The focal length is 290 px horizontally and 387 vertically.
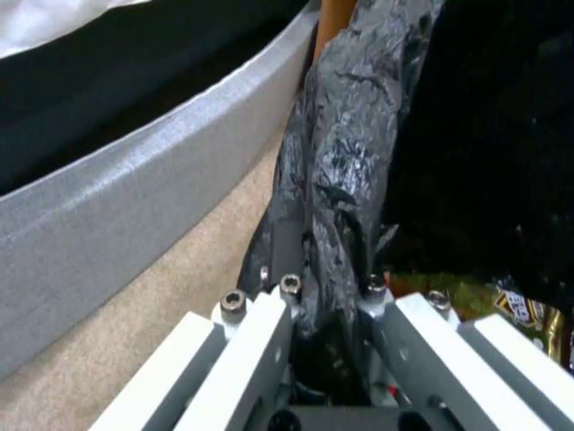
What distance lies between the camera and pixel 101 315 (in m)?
0.448

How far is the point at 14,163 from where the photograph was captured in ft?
1.009

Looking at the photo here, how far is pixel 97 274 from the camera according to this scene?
418 millimetres

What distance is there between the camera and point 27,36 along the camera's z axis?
0.260m

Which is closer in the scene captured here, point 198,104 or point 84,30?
point 84,30

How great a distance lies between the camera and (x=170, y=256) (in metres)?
0.522

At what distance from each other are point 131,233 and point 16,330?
6.15 inches

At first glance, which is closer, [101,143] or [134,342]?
[101,143]

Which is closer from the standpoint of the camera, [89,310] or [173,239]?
[89,310]

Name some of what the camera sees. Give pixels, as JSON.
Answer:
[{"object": "crumpled liner", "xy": [340, 179]}]

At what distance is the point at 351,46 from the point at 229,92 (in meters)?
0.427

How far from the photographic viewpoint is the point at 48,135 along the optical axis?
1.058 ft

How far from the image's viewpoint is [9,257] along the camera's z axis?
1.035ft

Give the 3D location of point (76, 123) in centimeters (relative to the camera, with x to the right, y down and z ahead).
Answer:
(-25.1, -8.2, 34.2)

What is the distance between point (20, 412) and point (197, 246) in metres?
0.285

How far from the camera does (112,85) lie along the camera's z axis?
0.359m

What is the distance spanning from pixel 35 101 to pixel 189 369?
0.347m

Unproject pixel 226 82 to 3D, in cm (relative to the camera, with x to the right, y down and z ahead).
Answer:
(-10.8, -17.7, 51.7)
